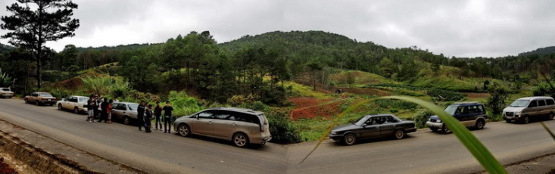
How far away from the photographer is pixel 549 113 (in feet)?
65.0

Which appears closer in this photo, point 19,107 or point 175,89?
point 19,107

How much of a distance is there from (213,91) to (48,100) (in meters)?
21.5

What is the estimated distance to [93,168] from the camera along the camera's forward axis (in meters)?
8.51

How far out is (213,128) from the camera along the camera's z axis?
43.5 feet

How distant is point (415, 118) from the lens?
2098 cm

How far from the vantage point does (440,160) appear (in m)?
10.7

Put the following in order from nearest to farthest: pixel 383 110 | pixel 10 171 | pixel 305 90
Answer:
pixel 10 171, pixel 383 110, pixel 305 90

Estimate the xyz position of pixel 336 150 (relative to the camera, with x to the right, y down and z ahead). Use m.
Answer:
(2.40, 2.57, 12.89)

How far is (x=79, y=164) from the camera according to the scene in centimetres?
875

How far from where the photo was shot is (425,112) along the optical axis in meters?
20.7

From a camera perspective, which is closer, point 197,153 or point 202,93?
point 197,153

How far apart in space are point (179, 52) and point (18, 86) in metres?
19.9

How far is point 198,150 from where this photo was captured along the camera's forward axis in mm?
11369

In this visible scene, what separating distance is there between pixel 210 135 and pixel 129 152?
3492 mm

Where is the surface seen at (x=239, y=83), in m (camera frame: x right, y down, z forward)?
(-5.89, -0.53, 49.27)

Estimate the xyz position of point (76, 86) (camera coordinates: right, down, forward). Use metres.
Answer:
(-23.69, -0.04, 37.41)

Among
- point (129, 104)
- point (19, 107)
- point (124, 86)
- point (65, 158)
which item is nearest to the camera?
point (65, 158)

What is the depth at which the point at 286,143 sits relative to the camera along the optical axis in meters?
14.6

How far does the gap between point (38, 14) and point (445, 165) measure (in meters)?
39.0

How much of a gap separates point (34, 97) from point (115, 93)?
591cm

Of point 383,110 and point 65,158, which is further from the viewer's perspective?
point 383,110

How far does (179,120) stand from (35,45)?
28810 mm
